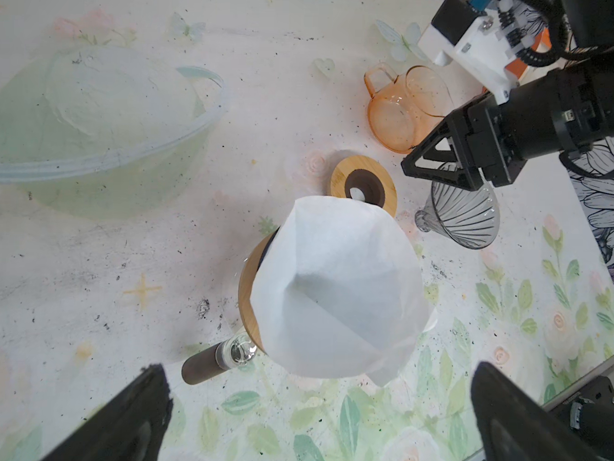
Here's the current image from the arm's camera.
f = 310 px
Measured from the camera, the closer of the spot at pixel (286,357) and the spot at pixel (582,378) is the spot at pixel (286,357).
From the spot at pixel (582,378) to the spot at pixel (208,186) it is 25.0 in.
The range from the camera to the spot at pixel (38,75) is 12.9 in.
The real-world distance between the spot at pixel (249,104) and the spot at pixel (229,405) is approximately 12.8 in.
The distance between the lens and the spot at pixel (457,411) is 16.1 in.
